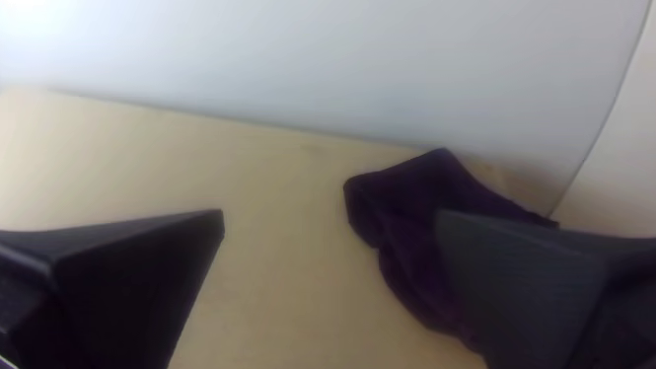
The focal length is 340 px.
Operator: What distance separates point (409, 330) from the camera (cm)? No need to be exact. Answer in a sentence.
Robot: Its depth is about 33 cm.
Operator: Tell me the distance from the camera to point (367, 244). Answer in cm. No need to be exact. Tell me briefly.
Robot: About 41 cm from the camera.
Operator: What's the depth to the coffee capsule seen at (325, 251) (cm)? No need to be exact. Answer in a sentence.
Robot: I'd need a view that shows the coffee capsule, and this one doesn't.
